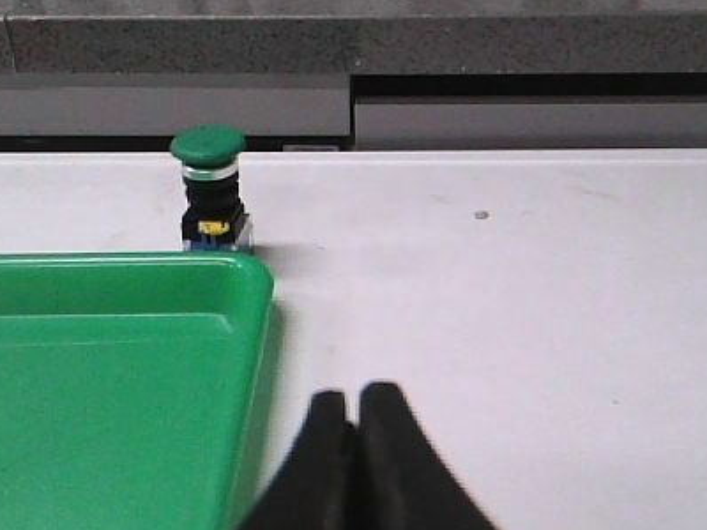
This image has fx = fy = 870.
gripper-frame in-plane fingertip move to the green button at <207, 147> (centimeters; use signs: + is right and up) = -7.6, -5.0
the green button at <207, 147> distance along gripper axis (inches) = 12.6
